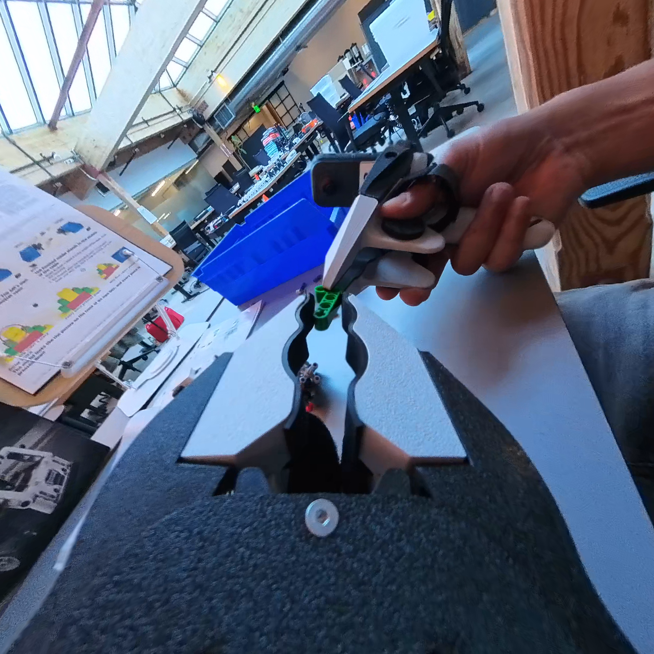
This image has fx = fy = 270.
What's the depth of the instruction board seen at x=71, y=283 in this frame? (in inches) Just the number.
18.3
Range to the printed box seen at x=35, y=478? (in inches) Just the number.
14.6
How far into the scene is the blue bin seen at x=269, y=247, counting from the camera? (in inches) Just the number.
17.4
Of the grey table seen at x=495, y=354 and the small green lego beam seen at x=326, y=307, which has the smaller depth?
small green lego beam
